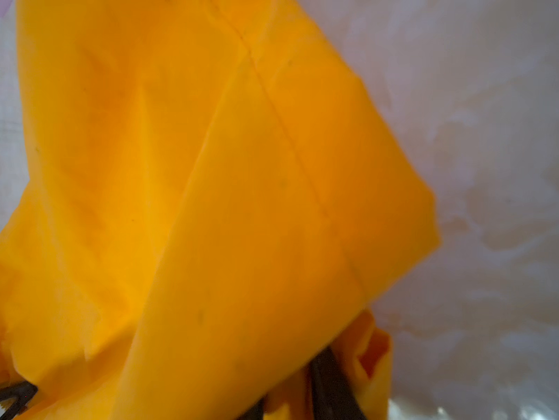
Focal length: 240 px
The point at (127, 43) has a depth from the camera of 0.104 m.
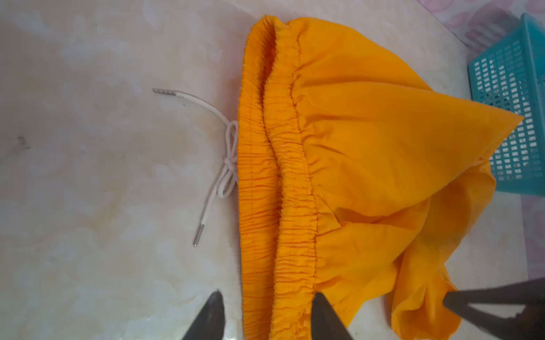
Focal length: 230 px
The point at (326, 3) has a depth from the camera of 0.346 m.
